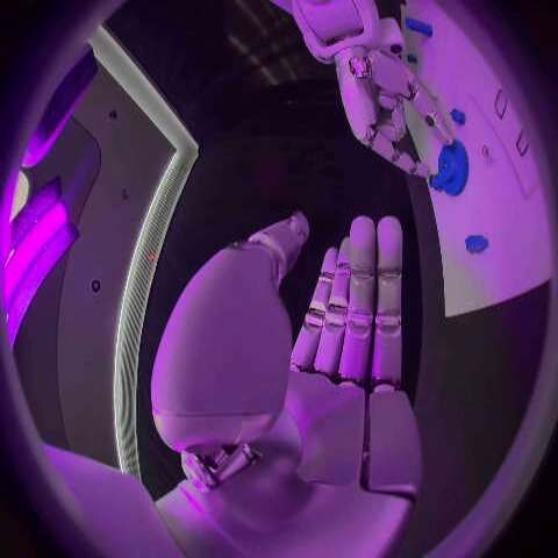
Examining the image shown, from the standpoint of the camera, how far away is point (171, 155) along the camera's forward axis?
118.3 cm

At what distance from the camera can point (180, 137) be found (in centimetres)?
118.6

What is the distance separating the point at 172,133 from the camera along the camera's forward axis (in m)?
1.10

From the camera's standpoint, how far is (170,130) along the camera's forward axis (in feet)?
3.50

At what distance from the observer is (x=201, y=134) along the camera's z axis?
1313 mm
